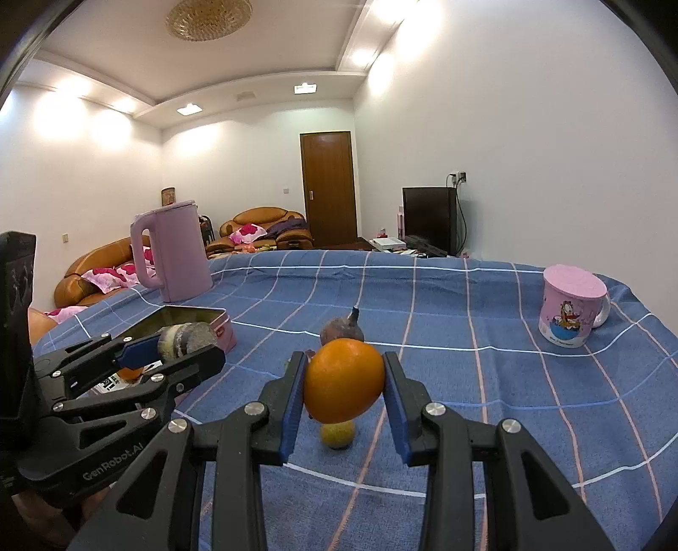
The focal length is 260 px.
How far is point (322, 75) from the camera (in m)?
2.769
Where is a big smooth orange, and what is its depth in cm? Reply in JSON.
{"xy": [344, 382], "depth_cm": 9.6}
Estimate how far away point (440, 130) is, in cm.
157.0
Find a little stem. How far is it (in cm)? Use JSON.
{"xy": [342, 329], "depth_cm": 27.6}
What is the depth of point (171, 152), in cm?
345.7
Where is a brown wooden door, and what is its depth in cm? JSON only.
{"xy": [329, 189], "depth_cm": 429.6}
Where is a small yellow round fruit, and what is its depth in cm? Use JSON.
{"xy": [337, 435], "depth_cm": 17.1}
